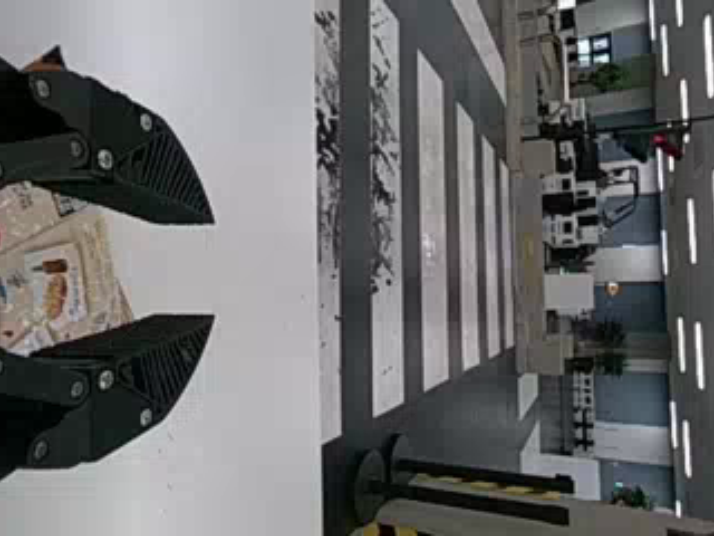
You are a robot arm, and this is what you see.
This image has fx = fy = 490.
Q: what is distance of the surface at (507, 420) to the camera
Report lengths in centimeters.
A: It's 548.0 cm away.
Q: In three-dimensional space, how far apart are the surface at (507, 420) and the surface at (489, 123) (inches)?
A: Around 131.1 in.
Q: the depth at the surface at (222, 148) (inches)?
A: It's 17.0 in away.
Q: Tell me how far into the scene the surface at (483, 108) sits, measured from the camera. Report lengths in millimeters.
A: 4970 mm, roughly.
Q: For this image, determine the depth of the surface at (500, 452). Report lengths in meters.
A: Its depth is about 5.077 m.
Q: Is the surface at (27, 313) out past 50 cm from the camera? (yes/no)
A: No
